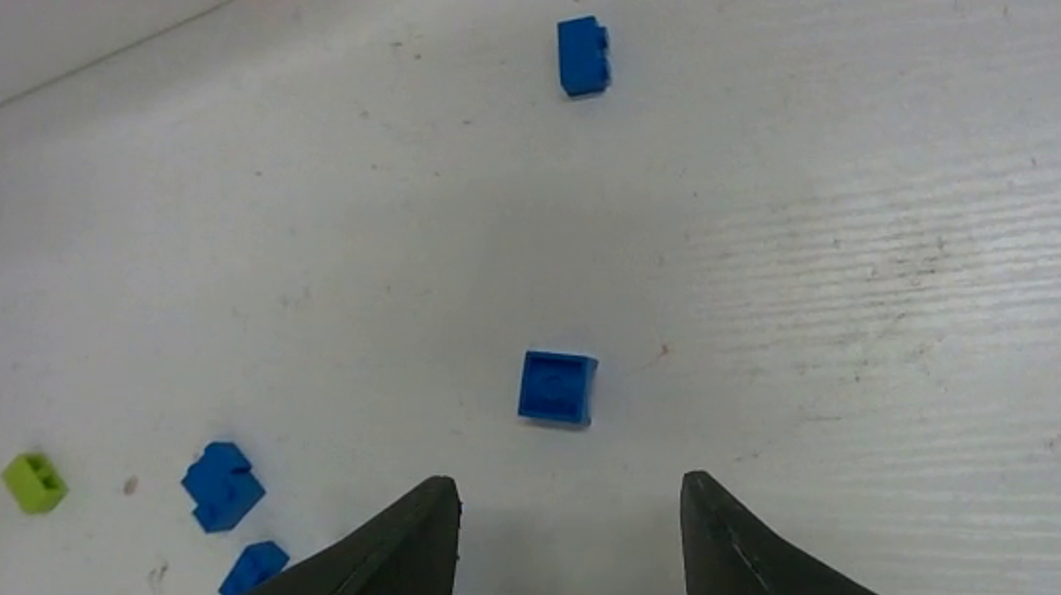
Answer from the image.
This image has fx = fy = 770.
**Which direction, right or left as seen in the image, should the blue brick near (584, 68) be nudged to get it farther from the yellow-green brick near (31, 478)?
(1) right (2) left**
1

**Which should a helper touch first if told to work through the objects from right to left in this photo, the blue brick near (584, 68) or the yellow-green brick near (31, 478)?
(1) the blue brick (2) the yellow-green brick**
1

